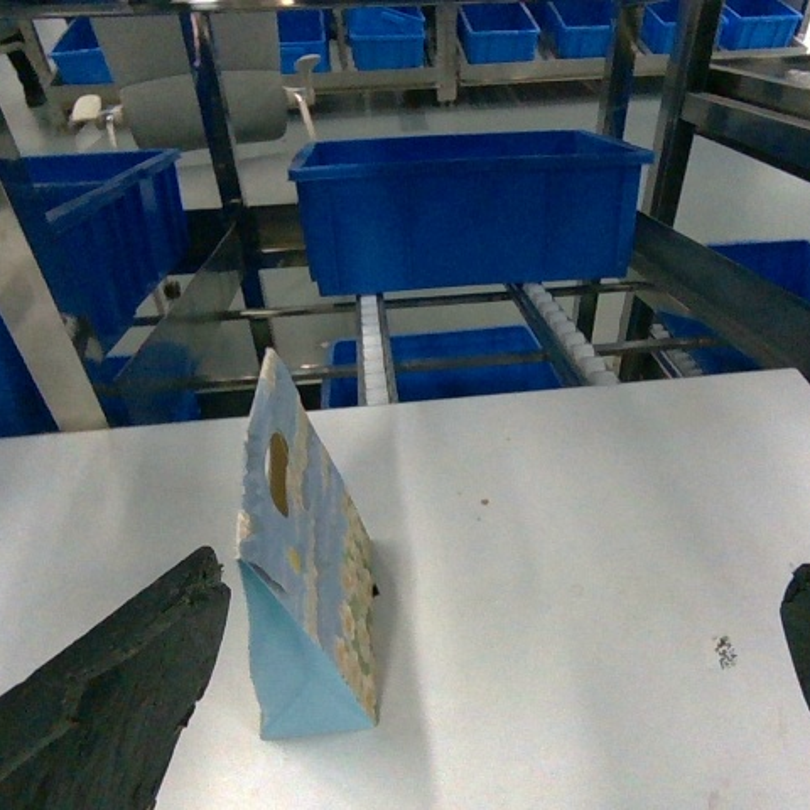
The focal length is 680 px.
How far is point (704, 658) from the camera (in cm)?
35.7
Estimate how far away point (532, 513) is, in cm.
44.4
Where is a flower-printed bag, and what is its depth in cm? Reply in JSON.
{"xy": [304, 544], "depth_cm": 29.2}
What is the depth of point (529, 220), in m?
0.889
